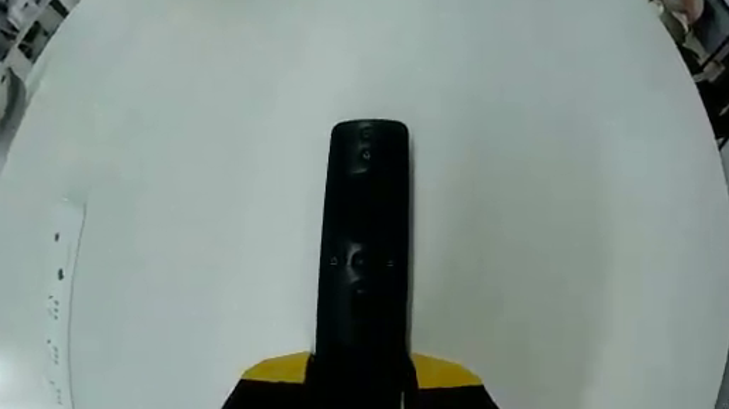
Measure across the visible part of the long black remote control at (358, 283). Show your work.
Actual size ≈ 3.5 cm
Opposite edges: (319, 280), (406, 288)
Apparent size = √((406 - 319)² + (288 - 280)²) = 87 px
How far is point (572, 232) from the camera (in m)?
0.134
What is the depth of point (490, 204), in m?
0.142
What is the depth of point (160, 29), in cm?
20.8
